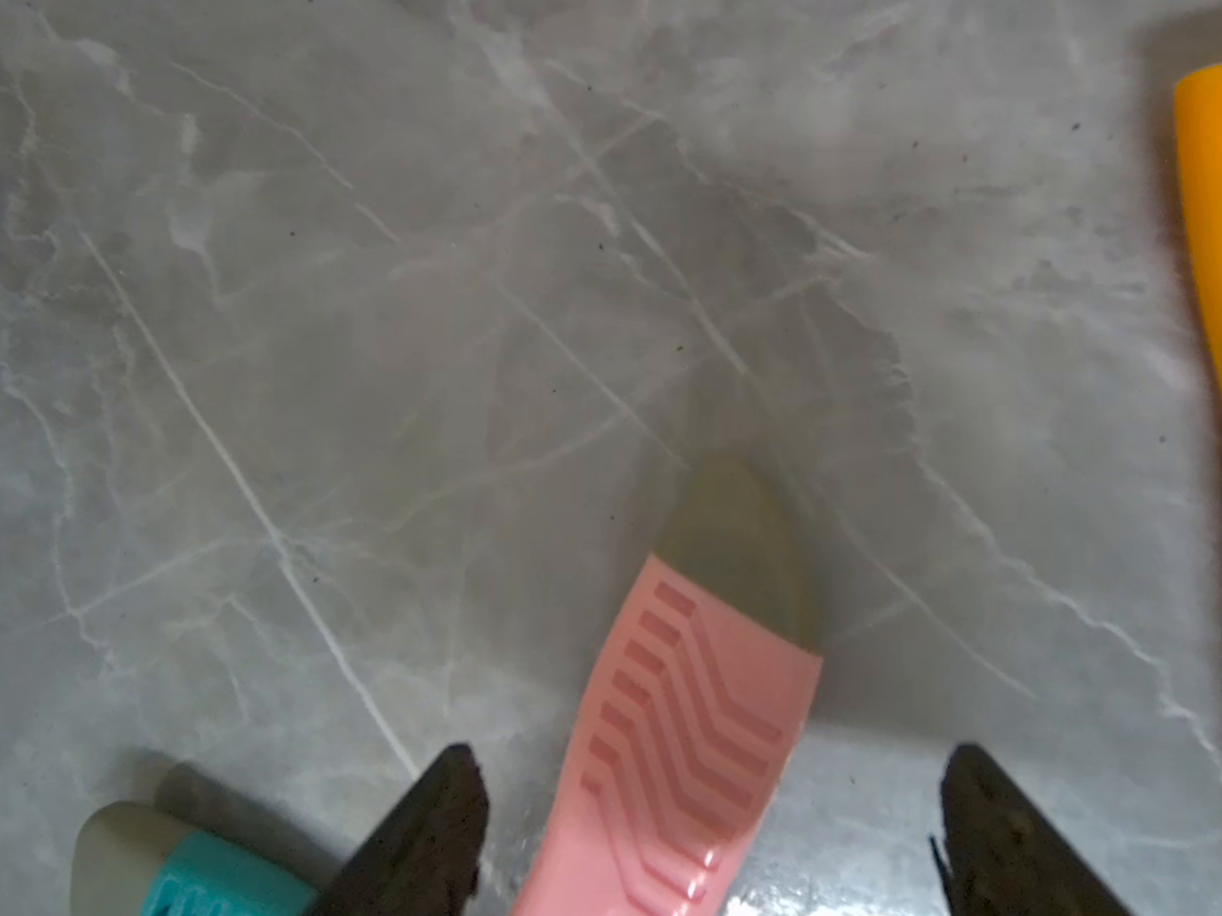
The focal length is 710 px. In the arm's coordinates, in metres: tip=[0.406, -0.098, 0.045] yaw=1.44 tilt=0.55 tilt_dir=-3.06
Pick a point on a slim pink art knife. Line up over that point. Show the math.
Slim pink art knife: at (664, 782)
Spot straight below the gripper: (722, 741)
Offset right in the image: about -0.009 m
Offset up in the image: about -0.006 m
Image right, in the arm's axes = (cos(yaw), sin(yaw)) = (cos(1.44), sin(1.44)) = (0.130, 0.991)
Image up, in the arm's axes = (-sin(yaw), cos(yaw)) = (-0.991, 0.130)
Move = offset right * image right + offset up * image up = -0.009 * (0.130, 0.991) + (-0.006) * (-0.991, 0.130) = (0.005, -0.010) m
Target = tip + move = (0.406, -0.098) + (0.005, -0.010) = (0.411, -0.108) m
Distance to move = sqrt(0.005^2 + (-0.010)^2) = 0.011 m
Lined up to begin with (within 0.02 m)? 0.011 < 0.02, so yes
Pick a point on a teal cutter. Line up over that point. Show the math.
Teal cutter: at (195, 903)
Spot straight below the gripper: (722, 741)
Offset right in the image: about -0.096 m
Offset up in the image: about -0.034 m
Image right, in the arm's axes = (cos(yaw), sin(yaw)) = (cos(1.44), sin(1.44)) = (0.130, 0.991)
Image up, in the arm's axes = (-sin(yaw), cos(yaw)) = (-0.991, 0.130)
Move = offset right * image right + offset up * image up = -0.096 * (0.130, 0.991) + (-0.034) * (-0.991, 0.130) = (0.021, -0.100) m
Target = tip + move = (0.406, -0.098) + (0.021, -0.100) = (0.427, -0.198) m
Distance to move = sqrt(0.021^2 + (-0.100)^2) = 0.102 m
Lined up to begin with (within 0.02 m)? 0.102 >= 0.02, so no
